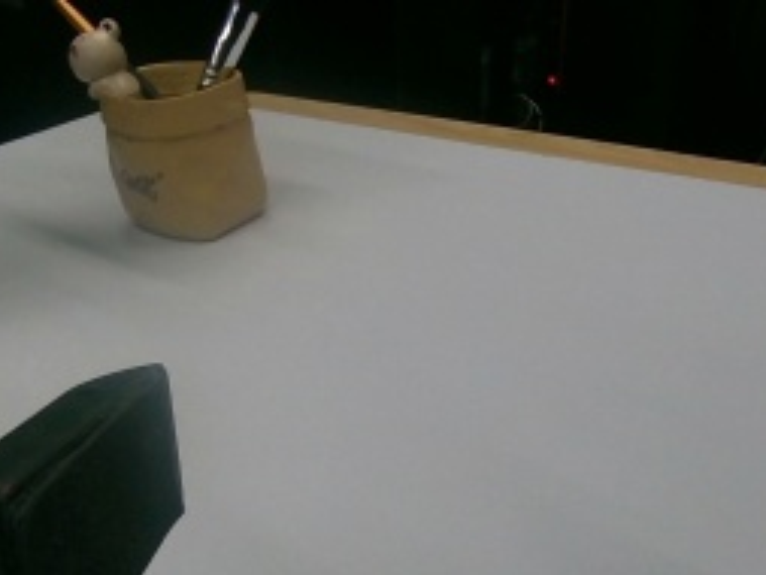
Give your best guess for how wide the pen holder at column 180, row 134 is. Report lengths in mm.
77 millimetres
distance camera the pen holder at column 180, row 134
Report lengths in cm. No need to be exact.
32 centimetres
